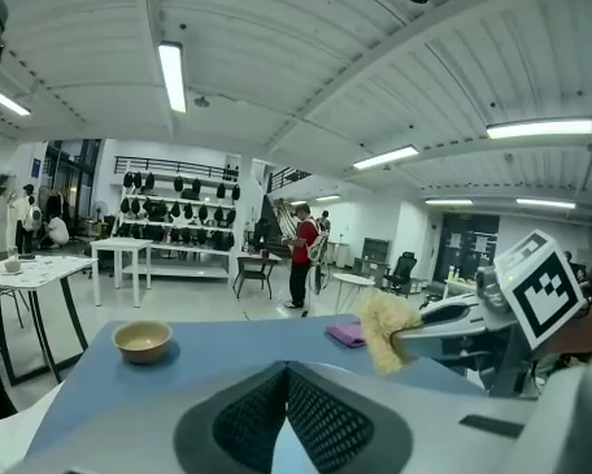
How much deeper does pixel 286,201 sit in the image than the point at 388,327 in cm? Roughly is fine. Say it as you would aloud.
Five hundred ninety-nine centimetres

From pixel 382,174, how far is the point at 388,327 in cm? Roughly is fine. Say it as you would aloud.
Four hundred eighty-seven centimetres

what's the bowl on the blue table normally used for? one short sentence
It's normally used for holding food.

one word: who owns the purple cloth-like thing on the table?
Unknown

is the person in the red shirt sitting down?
No, they're standing.

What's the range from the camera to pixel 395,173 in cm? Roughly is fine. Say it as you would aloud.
Four hundred fifteen centimetres

